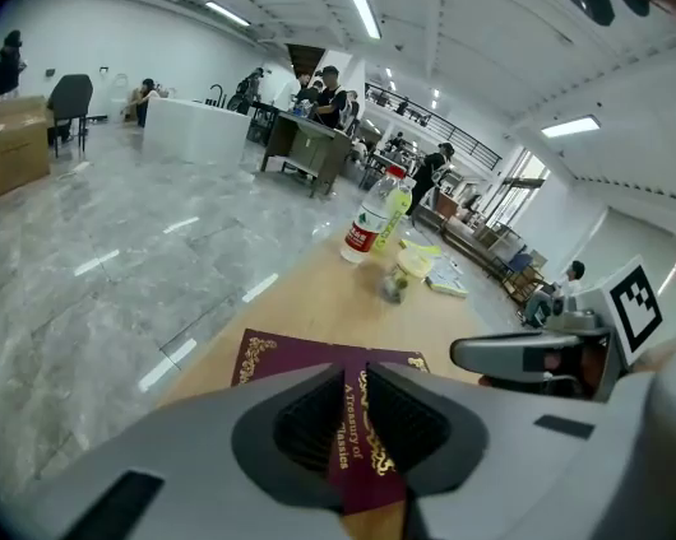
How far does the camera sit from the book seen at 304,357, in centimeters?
17.8
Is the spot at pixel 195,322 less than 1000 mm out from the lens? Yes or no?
Yes
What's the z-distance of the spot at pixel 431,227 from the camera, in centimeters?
360.5
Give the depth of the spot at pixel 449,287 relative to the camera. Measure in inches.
21.0
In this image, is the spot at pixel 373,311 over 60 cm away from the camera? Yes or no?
No
